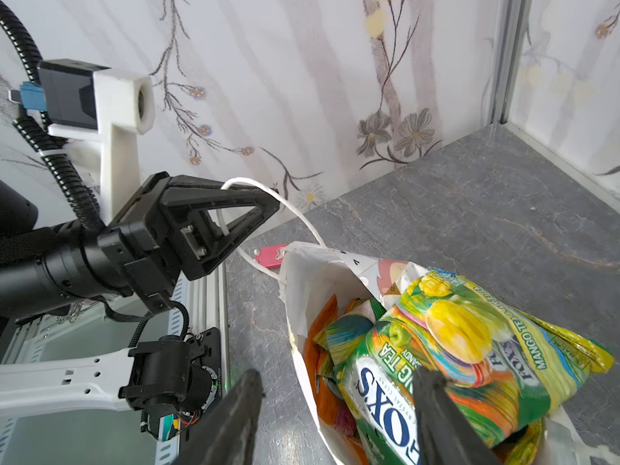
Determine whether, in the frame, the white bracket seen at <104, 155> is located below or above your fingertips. Above.
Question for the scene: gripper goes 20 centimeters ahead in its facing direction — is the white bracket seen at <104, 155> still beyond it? No.
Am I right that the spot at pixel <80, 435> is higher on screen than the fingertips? No.
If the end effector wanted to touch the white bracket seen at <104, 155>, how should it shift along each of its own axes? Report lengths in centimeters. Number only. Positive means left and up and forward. 14, 5, 11
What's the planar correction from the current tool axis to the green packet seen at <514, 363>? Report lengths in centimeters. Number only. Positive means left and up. -11, -6
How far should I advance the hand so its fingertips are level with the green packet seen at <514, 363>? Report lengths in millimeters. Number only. 54
